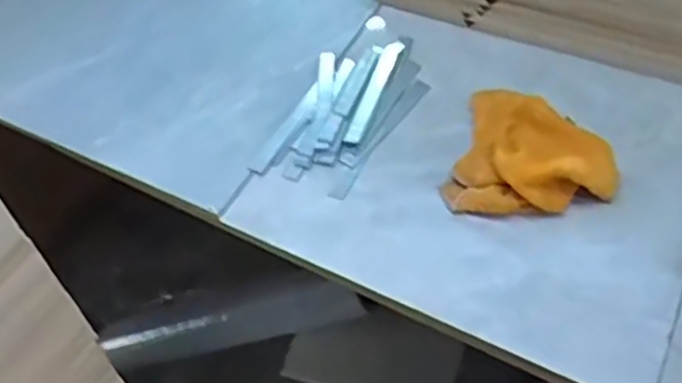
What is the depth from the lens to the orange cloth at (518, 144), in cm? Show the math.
Edges: (440, 186), (618, 186)
Physical size across the view ≈ 13.9 cm
Apparent size = 618 − 440 = 178 px
Focal length ≈ 730 px
Depth = focal length × physical size ÷ apparent size = 730 × 13.9 ÷ 178 = 57.0 cm
